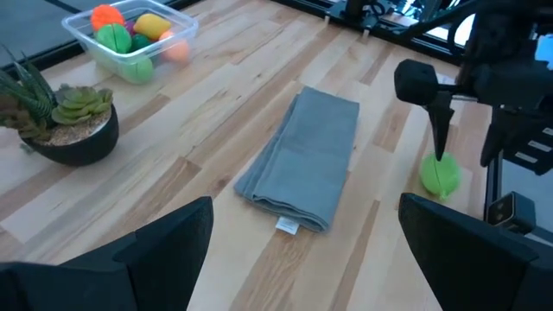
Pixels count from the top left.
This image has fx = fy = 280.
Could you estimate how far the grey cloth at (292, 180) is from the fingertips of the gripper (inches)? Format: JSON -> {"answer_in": 10.0}
